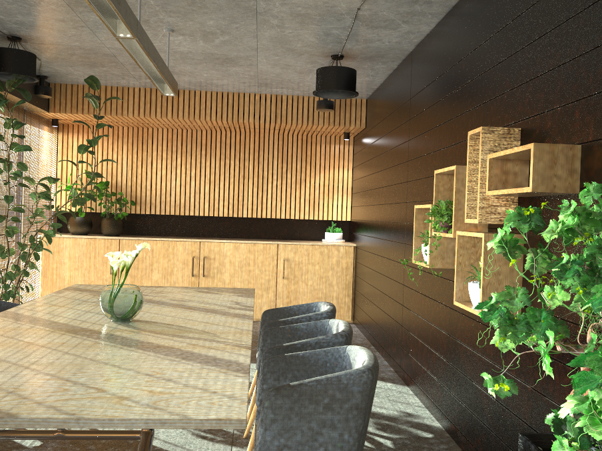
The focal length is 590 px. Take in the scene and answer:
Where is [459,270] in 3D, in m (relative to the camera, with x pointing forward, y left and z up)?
(3.90, -1.05, -0.30)

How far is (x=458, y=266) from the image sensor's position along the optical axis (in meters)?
3.90

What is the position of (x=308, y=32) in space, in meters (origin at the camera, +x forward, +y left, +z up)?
(5.78, -0.08, 1.89)

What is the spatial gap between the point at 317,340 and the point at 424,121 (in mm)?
2721

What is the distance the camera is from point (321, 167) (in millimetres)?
10008

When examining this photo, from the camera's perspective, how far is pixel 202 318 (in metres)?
4.31

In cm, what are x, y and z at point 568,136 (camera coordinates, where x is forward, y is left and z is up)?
(298, -136, 46)

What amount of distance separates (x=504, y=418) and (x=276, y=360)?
1462 mm

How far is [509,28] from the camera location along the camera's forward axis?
3760 millimetres

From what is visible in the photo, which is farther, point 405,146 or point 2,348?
point 405,146

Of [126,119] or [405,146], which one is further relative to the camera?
[126,119]

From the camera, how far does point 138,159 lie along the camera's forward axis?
980cm

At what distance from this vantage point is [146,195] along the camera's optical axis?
1002 centimetres

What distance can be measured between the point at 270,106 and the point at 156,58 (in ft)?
15.2

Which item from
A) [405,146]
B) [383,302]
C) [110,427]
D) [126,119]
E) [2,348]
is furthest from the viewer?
[126,119]

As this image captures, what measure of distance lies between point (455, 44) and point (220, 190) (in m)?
5.78

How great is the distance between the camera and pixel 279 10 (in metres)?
5.18

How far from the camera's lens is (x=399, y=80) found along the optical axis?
6764mm

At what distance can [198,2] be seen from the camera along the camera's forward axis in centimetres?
508

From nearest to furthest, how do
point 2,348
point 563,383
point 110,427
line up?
point 110,427 < point 563,383 < point 2,348

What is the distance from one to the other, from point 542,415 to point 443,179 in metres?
1.90

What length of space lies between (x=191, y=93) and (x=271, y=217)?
8.43 ft

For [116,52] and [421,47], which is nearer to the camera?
[421,47]
